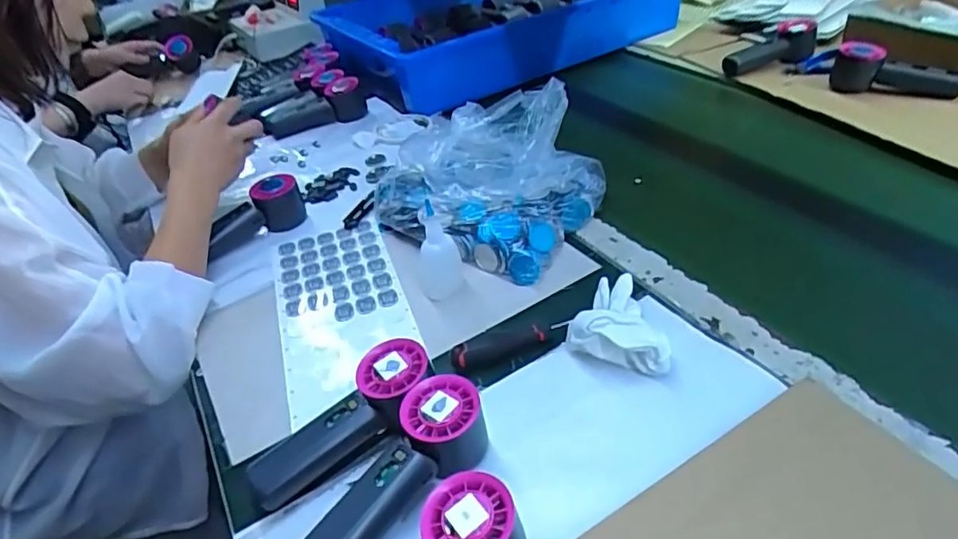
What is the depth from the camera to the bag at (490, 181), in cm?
68.0
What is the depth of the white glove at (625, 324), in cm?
51.1
